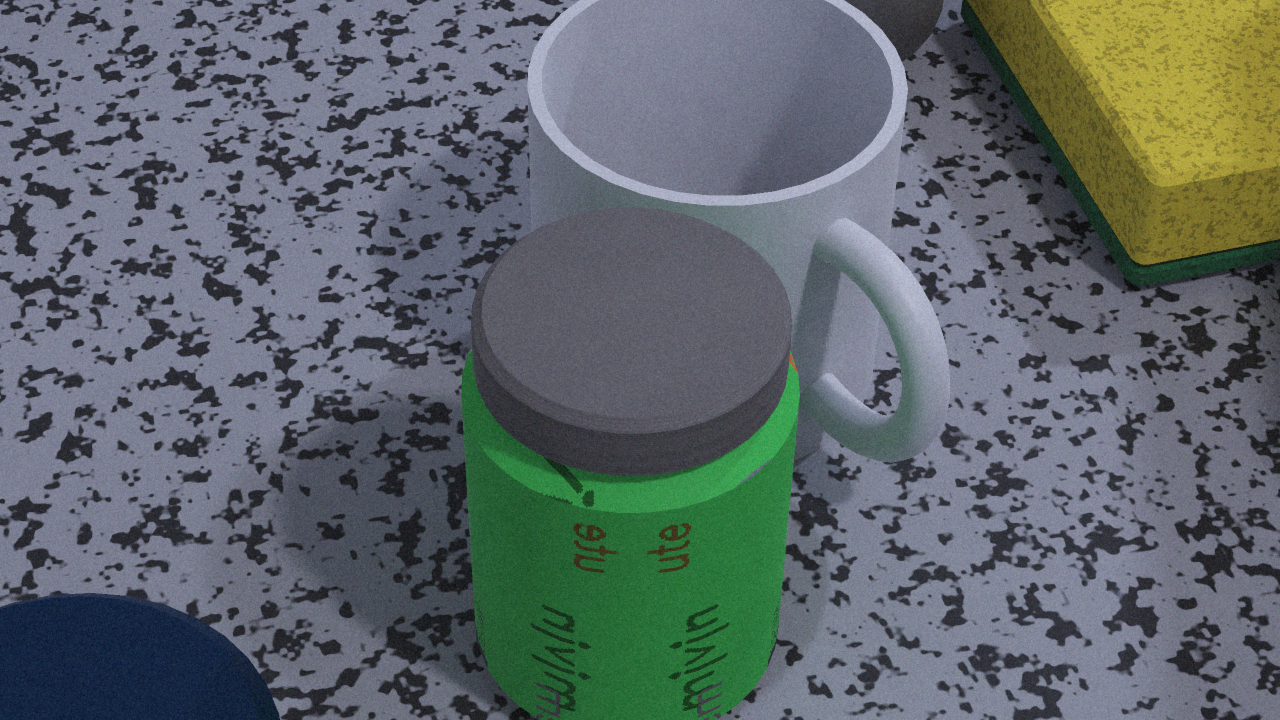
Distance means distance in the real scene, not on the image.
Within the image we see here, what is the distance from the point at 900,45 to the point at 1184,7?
0.072 metres

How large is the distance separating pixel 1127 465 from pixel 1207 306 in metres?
0.059

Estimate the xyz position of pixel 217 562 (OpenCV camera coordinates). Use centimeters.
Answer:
(-9.1, 4.4, 49.0)

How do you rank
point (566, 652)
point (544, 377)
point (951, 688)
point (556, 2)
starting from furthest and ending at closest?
point (556, 2), point (951, 688), point (566, 652), point (544, 377)

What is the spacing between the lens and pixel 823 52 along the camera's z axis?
509 mm

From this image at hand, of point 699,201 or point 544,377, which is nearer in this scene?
point 544,377

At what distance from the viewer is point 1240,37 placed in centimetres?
56.3

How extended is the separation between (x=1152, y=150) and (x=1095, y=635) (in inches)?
4.80

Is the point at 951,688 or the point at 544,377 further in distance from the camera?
the point at 951,688

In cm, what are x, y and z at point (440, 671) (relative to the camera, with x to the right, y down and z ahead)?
(-4.1, 6.5, 47.1)

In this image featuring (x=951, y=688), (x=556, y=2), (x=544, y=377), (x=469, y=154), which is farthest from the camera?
(x=556, y=2)

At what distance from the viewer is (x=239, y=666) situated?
1.407ft

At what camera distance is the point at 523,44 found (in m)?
0.618

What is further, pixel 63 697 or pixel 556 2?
pixel 556 2

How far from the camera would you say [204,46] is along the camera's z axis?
24.24 inches

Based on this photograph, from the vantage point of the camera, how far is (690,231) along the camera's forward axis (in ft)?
1.391

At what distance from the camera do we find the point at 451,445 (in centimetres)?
51.5

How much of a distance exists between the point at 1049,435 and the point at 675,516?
145 mm

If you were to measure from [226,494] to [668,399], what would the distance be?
0.148 metres

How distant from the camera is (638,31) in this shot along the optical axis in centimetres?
51.2

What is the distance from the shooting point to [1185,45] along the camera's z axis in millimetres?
561

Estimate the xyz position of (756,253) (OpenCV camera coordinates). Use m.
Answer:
(0.022, -0.020, 0.421)

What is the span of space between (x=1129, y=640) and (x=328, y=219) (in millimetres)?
223
